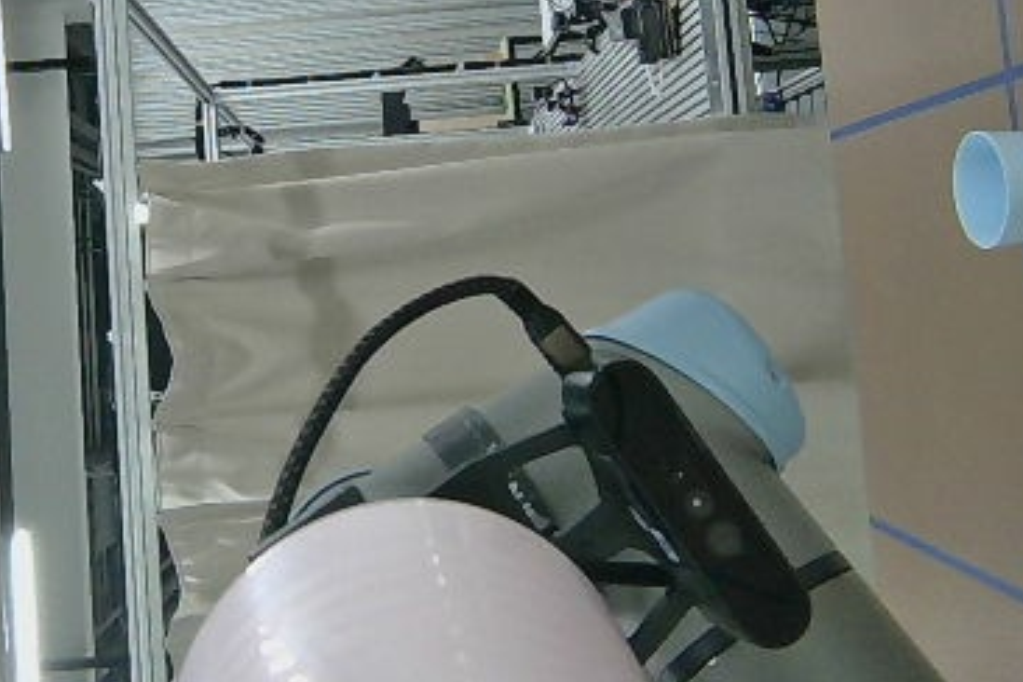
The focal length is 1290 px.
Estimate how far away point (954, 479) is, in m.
1.108
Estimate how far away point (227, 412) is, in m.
1.938
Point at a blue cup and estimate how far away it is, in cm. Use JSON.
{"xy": [1002, 166], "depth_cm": 79.5}
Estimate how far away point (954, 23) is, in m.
1.042
